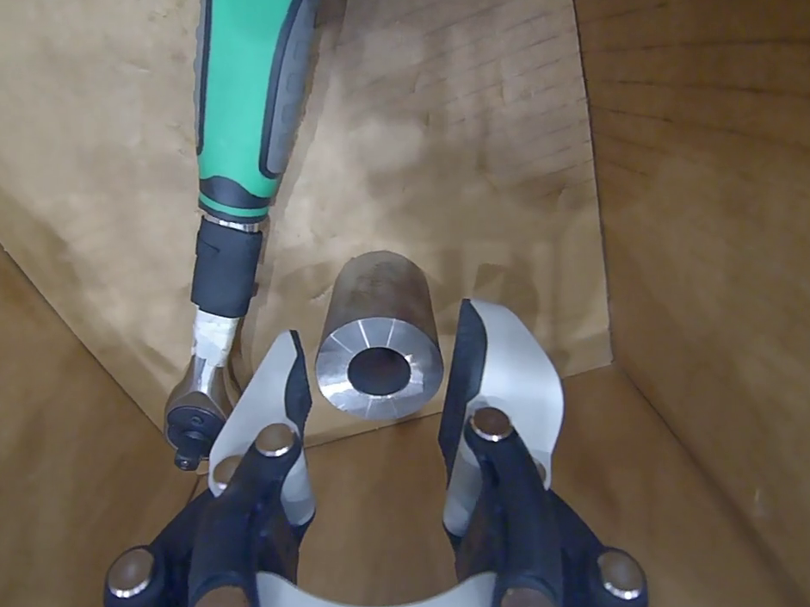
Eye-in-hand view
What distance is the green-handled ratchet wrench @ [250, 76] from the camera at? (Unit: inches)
The camera is 4.2 in from the green-handled ratchet wrench @ [250, 76].
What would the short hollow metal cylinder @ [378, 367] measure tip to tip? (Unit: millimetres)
It measures roughly 60 mm.
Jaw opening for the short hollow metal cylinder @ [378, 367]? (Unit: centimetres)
Just about 3.3 cm.
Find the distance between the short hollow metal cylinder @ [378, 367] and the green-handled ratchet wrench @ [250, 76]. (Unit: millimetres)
That's roughly 89 mm.
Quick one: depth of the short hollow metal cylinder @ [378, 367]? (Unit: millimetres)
It's 130 mm away.
